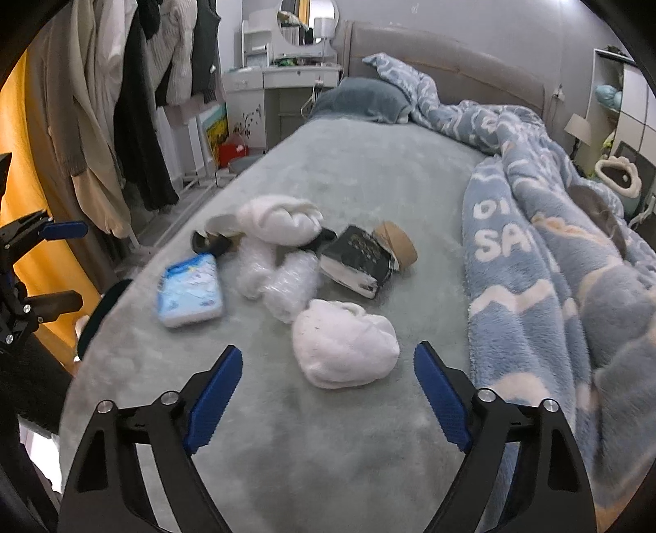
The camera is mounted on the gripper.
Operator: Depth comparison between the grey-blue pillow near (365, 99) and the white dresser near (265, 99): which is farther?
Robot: The white dresser.
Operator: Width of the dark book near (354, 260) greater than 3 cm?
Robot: Yes.
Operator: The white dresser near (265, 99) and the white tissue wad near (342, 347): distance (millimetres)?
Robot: 1720 mm.
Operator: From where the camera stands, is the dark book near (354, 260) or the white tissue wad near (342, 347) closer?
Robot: The white tissue wad.
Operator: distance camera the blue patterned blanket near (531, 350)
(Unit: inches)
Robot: 5.2 in.
